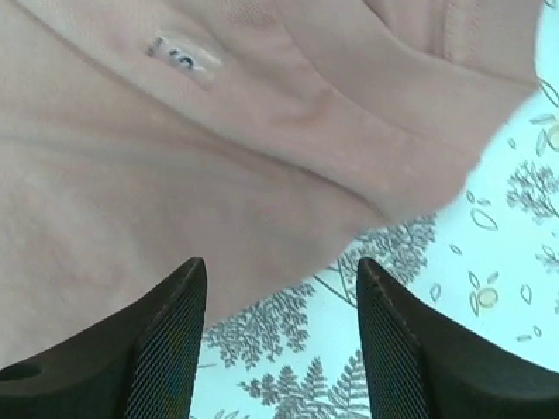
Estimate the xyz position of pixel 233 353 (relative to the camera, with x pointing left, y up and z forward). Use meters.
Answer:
(0.018, -0.055, 0.213)

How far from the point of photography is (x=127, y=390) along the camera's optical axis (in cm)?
7.7

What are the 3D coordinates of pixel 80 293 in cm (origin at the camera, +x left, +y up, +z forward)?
(7.2, -3.0, 20.2)

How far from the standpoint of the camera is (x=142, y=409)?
85mm

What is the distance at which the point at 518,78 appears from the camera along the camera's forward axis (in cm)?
16.7

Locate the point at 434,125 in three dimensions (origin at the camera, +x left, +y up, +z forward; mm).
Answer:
(-49, 26, 174)

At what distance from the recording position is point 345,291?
20.0cm

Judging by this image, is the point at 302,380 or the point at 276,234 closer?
the point at 276,234

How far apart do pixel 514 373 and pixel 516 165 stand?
4.74 inches

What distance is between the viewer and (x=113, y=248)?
19.3 cm

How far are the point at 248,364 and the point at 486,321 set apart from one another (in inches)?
3.60

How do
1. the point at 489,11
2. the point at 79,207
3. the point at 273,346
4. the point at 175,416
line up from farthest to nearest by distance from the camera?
the point at 273,346 > the point at 79,207 > the point at 489,11 > the point at 175,416

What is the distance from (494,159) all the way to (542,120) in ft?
0.062

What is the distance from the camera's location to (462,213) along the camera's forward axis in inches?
7.35

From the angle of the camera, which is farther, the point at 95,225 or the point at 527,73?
the point at 95,225

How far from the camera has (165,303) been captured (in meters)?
0.107

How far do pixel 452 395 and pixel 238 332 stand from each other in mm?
151

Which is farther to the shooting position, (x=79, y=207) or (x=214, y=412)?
(x=214, y=412)

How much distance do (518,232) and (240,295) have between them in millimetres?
100

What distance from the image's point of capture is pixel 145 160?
0.179 meters

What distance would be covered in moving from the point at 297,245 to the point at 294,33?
2.81 inches

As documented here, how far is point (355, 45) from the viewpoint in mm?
163

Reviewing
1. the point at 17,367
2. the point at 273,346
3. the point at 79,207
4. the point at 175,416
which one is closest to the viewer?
the point at 17,367
